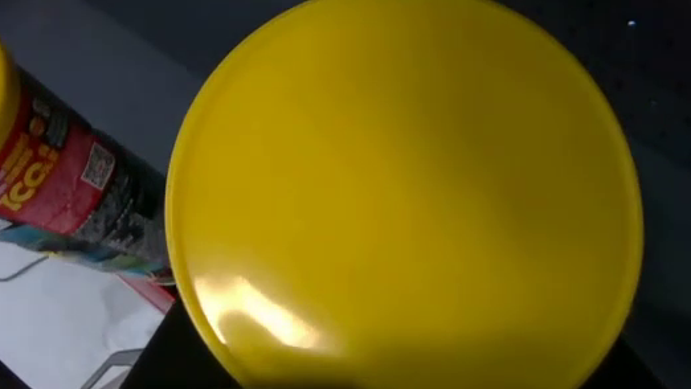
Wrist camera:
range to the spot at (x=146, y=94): 34.6 cm
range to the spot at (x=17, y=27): 36.6 cm
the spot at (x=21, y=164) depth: 12.7 cm
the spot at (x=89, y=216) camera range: 16.5 cm
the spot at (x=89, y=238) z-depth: 17.5 cm
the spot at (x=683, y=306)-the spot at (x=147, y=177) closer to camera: the spot at (x=147, y=177)
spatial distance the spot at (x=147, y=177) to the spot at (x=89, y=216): 4.3 cm
